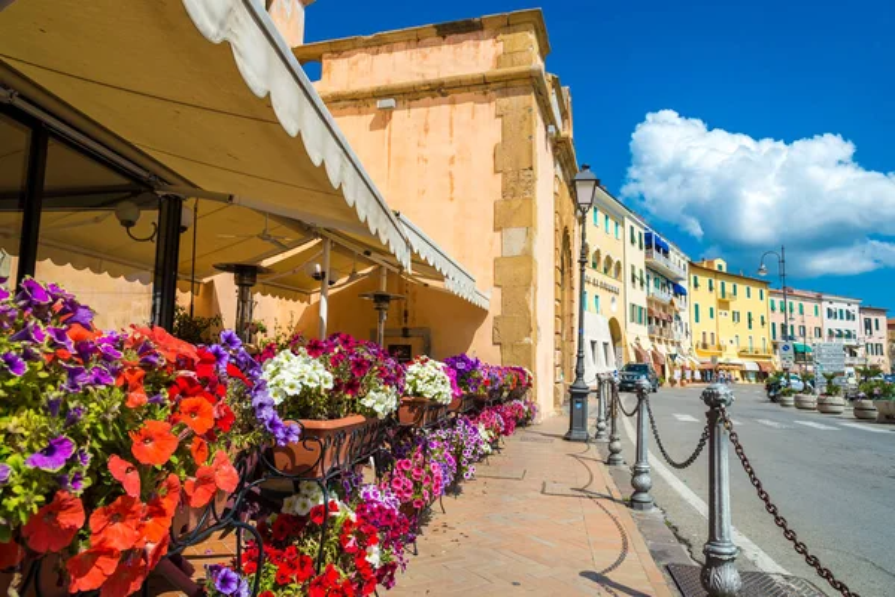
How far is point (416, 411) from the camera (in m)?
4.180
